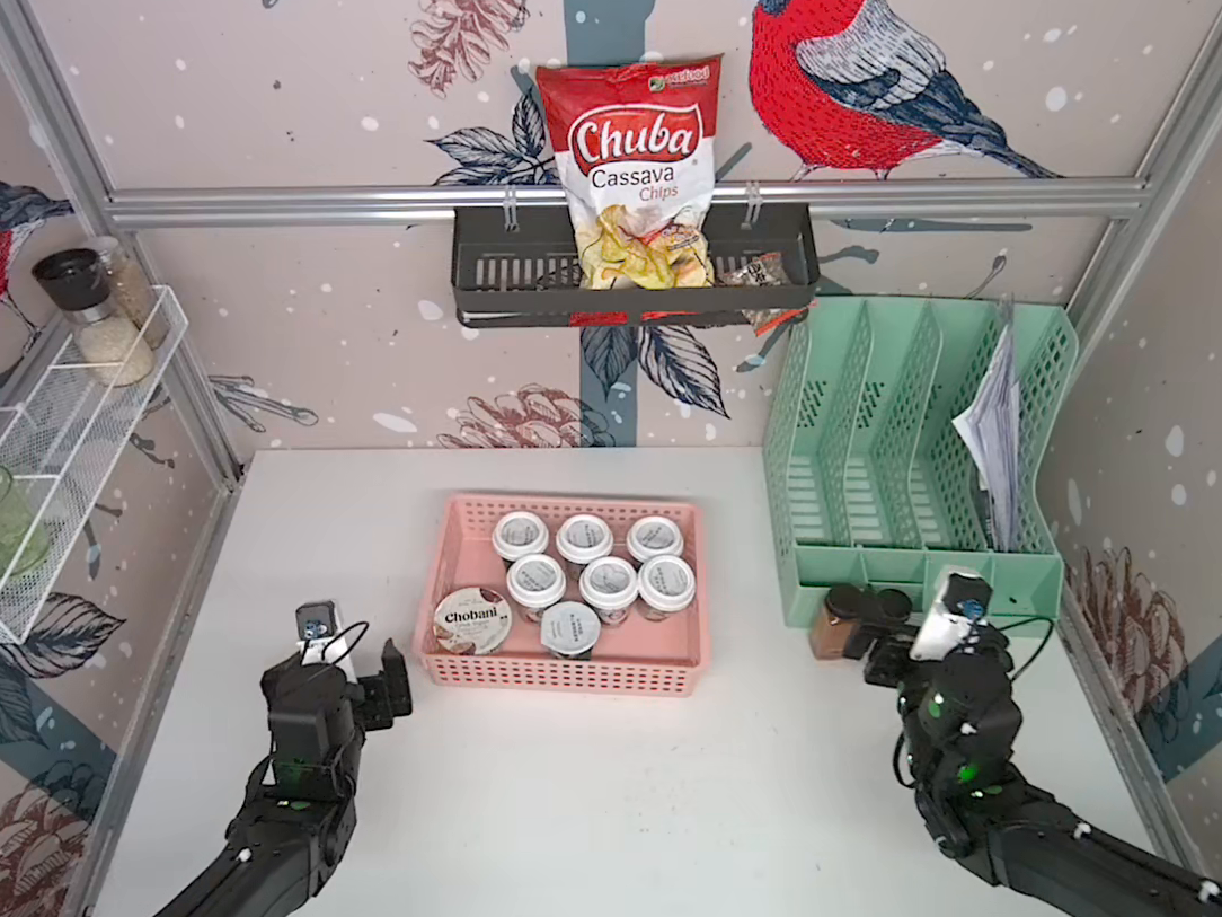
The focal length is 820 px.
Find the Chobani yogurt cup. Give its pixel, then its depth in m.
(472, 620), 0.993 m
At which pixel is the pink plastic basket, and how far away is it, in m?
(533, 592), 0.997 m
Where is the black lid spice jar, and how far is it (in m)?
(78, 279), 0.796 m
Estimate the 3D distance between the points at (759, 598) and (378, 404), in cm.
61.6
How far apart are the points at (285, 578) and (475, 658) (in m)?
0.327
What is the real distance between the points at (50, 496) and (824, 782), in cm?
82.5
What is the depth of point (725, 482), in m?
1.220
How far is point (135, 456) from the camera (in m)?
1.065
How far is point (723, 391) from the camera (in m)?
1.212
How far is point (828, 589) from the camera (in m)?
0.967
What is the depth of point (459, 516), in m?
1.101
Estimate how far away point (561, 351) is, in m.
1.158
